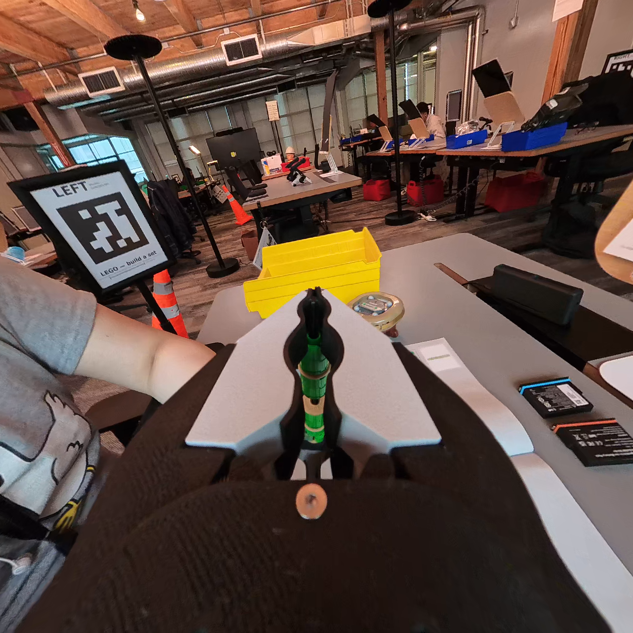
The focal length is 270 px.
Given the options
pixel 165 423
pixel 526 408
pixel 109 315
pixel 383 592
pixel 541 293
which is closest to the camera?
pixel 383 592

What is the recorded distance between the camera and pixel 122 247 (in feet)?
2.525

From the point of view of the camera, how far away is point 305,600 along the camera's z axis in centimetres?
3.9

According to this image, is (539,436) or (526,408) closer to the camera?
(539,436)

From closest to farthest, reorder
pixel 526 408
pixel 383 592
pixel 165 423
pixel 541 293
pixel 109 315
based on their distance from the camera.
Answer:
pixel 383 592 → pixel 165 423 → pixel 526 408 → pixel 109 315 → pixel 541 293

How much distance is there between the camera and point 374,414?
0.071m

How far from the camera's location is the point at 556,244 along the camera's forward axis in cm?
188.3

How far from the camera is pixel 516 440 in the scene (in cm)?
27.1

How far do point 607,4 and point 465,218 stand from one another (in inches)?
159.71

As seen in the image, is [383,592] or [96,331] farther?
[96,331]

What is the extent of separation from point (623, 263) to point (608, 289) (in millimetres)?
1835

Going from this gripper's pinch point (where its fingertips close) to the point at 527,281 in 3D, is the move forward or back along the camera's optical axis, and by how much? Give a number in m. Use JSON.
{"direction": "forward", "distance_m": 0.272}

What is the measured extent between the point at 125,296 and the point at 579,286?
11.768ft

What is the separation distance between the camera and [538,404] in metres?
0.301

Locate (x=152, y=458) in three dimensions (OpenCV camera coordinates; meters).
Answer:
(-0.038, 0.033, 0.061)

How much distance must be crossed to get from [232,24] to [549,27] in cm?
518.0

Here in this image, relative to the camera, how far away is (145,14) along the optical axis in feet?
14.280

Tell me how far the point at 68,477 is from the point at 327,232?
3482mm

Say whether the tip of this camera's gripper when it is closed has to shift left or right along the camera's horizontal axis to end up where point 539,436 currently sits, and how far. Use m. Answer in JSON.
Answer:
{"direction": "right", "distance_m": 0.238}

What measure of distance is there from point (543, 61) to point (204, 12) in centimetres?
584.8

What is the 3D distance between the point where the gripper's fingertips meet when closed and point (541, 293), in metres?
0.434

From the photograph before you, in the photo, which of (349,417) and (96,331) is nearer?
(349,417)

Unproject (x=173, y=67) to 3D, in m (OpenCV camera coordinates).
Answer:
(-2.599, -4.536, 4.830)

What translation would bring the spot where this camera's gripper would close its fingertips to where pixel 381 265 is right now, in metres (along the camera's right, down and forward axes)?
(0.177, -0.124, 0.562)

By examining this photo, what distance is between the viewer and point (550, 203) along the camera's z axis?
9.251 feet

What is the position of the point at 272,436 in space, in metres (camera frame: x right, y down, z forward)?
(-0.011, 0.031, 0.069)

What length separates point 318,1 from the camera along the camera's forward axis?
485.5cm
